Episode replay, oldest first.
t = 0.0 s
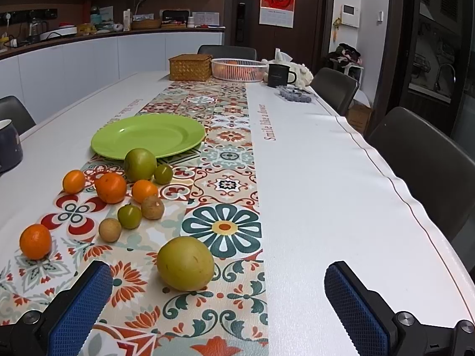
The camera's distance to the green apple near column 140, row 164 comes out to 341 mm.
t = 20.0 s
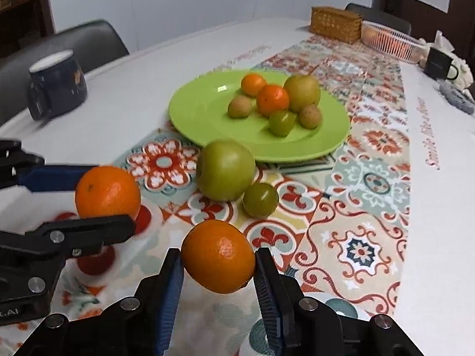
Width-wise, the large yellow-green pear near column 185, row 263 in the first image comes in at 49 mm.
